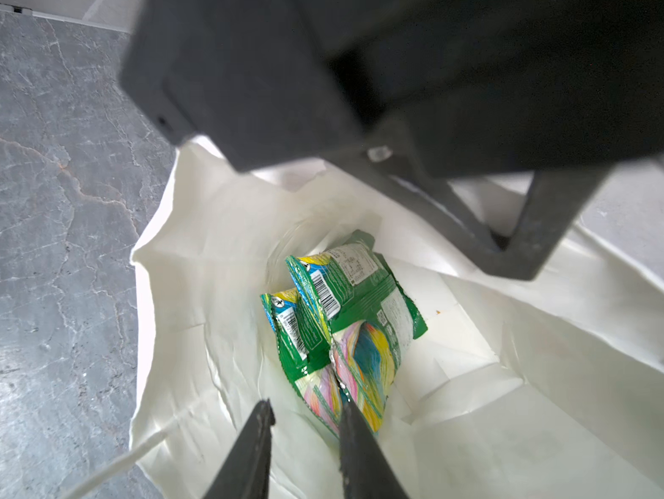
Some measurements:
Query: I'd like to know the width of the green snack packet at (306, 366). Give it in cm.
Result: 3.4 cm
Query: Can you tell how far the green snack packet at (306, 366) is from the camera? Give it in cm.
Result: 20.5 cm
